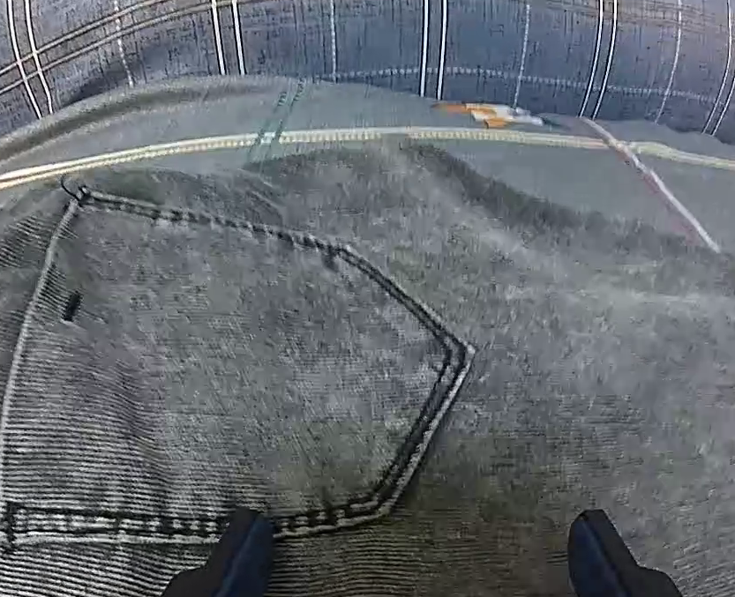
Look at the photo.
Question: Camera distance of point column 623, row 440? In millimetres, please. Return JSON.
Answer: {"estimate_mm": 146}

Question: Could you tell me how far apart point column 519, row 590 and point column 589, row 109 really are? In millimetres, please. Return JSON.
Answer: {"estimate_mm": 465}

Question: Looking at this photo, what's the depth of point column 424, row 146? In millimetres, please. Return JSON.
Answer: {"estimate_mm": 246}

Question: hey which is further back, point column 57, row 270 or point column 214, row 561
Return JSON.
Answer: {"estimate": "point column 57, row 270"}

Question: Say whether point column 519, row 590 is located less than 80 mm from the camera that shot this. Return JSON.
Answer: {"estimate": false}

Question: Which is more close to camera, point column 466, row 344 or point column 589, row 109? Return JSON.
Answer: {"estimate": "point column 466, row 344"}

